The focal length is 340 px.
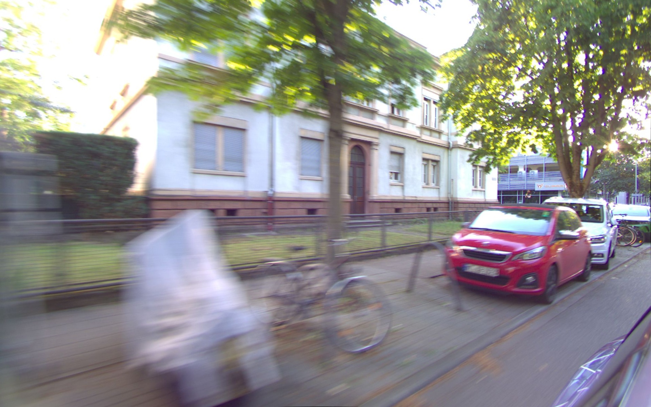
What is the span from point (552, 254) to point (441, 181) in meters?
17.1

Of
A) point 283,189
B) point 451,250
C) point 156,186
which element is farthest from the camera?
point 283,189

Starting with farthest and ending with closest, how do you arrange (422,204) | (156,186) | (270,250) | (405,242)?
(422,204)
(156,186)
(405,242)
(270,250)

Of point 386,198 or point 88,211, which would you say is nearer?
point 88,211

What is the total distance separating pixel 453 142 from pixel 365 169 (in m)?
8.26

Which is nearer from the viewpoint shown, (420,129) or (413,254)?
(413,254)

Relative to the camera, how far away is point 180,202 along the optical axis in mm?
10909

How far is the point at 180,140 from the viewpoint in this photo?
11.0 m

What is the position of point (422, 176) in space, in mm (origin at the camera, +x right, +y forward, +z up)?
(6019, 19978, 1314)

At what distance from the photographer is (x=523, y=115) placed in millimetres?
13459

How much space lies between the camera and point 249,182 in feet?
41.5

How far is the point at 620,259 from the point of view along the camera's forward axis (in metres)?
9.06

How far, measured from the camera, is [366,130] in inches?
638

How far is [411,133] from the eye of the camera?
18457mm

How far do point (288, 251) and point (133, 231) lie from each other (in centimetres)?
541

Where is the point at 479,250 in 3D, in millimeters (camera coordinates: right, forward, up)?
(2475, 5258, -761)

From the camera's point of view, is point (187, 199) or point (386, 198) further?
point (386, 198)

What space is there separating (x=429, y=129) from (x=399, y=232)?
33.2ft

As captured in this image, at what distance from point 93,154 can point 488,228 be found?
387 inches

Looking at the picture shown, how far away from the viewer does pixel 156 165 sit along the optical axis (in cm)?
1054

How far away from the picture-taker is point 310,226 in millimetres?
13872

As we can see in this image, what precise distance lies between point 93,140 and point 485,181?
2355 cm

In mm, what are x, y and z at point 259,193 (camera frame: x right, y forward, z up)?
(-2352, 12823, 231)
